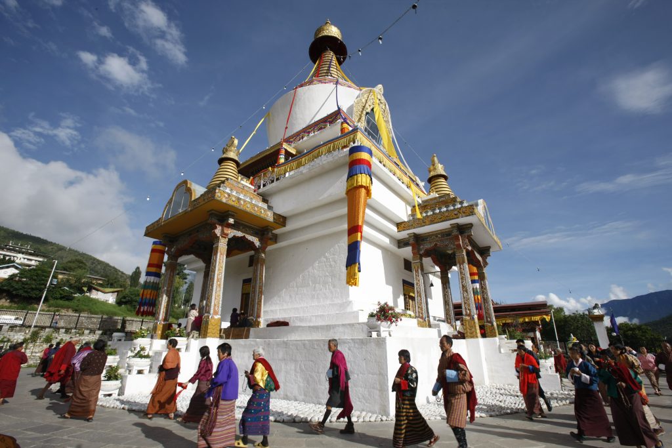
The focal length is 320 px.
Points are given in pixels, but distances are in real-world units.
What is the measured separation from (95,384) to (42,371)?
35.4 feet

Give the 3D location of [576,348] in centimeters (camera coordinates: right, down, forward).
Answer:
(437, 226, 586)

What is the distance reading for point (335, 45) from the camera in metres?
24.8

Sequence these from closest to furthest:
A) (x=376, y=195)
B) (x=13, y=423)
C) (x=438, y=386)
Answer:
(x=438, y=386) < (x=13, y=423) < (x=376, y=195)

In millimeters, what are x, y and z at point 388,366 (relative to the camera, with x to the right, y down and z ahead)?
(1052, 2886, 6512)

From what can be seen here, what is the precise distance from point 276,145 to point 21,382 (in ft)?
43.0

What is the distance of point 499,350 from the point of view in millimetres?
10516

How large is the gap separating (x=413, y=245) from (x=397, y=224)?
107cm

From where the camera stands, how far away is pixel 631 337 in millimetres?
28859

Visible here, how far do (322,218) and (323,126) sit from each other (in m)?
5.68

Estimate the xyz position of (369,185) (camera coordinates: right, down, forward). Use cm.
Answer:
(109, -127, 1058)

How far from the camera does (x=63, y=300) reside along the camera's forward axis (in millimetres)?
32812

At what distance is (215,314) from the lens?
1033 cm

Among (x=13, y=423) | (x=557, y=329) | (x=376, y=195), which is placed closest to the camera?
(x=13, y=423)

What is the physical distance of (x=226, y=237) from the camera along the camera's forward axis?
1134 cm

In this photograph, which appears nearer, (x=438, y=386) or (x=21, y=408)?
(x=438, y=386)

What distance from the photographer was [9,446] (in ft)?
6.90

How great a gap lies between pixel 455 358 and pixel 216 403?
3332 millimetres

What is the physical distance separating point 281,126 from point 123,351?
44.4 ft

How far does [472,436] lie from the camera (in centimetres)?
496

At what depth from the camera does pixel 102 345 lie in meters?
6.39

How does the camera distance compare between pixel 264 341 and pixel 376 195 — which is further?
pixel 376 195

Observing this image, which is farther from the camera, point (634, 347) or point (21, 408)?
point (634, 347)
